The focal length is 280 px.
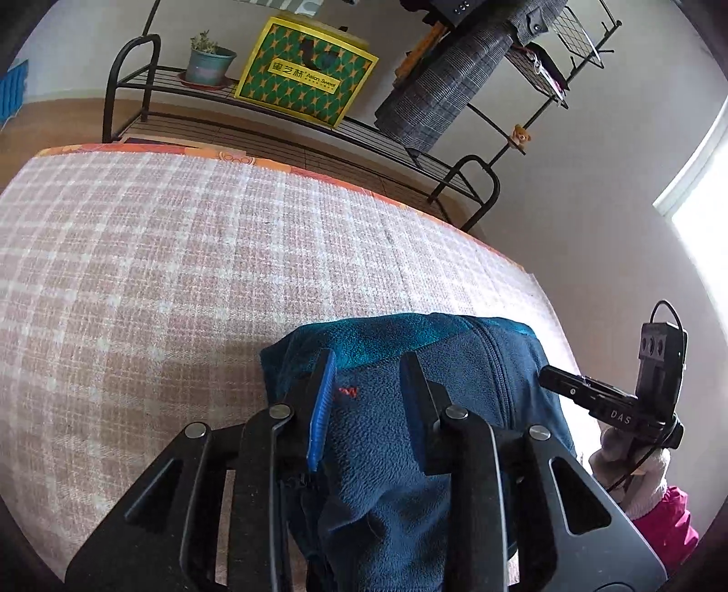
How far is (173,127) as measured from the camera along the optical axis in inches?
27.45

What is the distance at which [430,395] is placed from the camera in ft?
0.270

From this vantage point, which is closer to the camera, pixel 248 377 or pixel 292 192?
pixel 248 377

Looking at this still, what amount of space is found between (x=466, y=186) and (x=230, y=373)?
126.3 centimetres

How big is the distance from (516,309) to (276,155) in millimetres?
867

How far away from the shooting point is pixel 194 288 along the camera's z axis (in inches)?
7.82

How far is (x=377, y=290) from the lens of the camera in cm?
30.4

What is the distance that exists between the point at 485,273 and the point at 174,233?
494 mm

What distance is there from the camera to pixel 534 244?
46.96 inches

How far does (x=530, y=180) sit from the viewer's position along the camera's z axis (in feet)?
4.044

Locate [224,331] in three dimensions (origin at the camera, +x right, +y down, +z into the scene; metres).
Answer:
(-0.105, 0.032, 0.194)

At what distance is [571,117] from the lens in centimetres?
98.1

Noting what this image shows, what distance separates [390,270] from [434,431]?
27.4 cm

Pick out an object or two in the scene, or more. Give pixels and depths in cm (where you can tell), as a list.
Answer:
- bright window [701, 219]
- checked pink-and-white bed cover [182, 273]: 20.0 cm
- hanging plaid coat [437, 100]: 61.3 cm
- yellow-green box [310, 73]: 58.1 cm
- potted plant [207, 62]
- navy fleece jacket [478, 364]

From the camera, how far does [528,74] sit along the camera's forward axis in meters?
0.701

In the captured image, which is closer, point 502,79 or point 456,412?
point 456,412

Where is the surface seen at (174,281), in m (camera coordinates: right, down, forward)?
(-0.154, -0.007, 0.192)

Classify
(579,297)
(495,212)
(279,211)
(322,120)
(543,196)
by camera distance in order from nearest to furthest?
(279,211), (322,120), (579,297), (543,196), (495,212)
